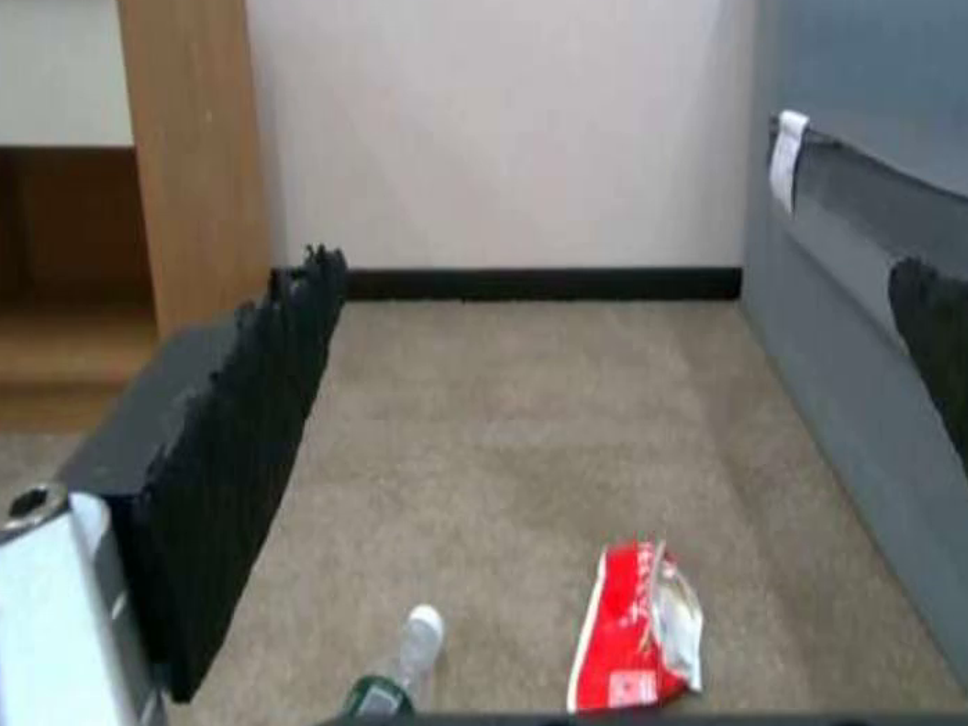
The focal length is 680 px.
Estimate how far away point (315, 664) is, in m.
0.566
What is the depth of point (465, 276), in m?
1.230
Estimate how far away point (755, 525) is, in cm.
72.8
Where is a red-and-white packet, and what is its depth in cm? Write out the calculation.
Location: (634, 643)
Opposite edges: (582, 626), (703, 629)
Size in the image = √((703 − 582)² + (629 − 626)²) = 121 px
Actual size ≈ 10.6 cm
Depth = focal length × actual size / size in the image = 680 × 10.6 / 121 = 59.6 cm
